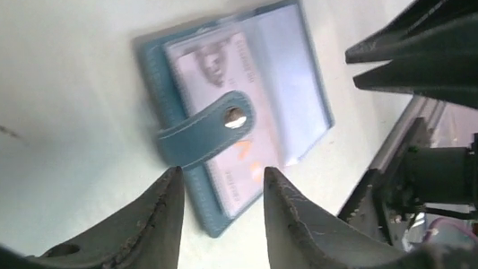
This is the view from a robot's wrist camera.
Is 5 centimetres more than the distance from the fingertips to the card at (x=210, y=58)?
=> No
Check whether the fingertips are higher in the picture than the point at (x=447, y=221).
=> Yes
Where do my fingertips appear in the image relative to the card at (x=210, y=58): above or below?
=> Below
